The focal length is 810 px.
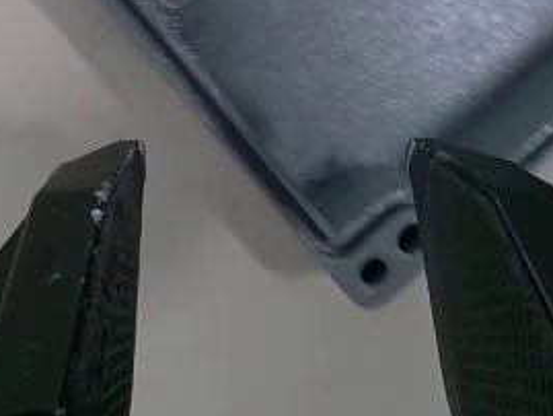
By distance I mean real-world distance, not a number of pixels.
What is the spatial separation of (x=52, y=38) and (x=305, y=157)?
0.133ft

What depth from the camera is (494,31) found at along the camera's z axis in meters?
0.127

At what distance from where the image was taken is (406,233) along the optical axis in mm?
120

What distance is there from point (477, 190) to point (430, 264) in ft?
0.060

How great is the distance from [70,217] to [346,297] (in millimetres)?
61

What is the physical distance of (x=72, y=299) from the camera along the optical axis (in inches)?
2.60

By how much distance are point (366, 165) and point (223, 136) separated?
25mm

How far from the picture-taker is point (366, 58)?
12.1 cm

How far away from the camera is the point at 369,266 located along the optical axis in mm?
121

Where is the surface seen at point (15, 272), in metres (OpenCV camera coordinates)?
(-0.022, 0.005, 0.068)

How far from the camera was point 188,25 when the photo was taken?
4.37 inches

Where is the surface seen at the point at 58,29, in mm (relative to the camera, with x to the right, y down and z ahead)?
(-29, -24, 106)

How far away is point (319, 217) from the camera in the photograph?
117 mm

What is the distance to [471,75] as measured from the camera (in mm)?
127

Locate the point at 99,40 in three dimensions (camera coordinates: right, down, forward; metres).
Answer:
(-0.024, -0.023, 0.107)

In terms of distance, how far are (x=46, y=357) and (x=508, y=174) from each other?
50mm

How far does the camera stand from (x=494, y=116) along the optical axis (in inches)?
5.03

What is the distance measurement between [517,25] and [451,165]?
0.048m
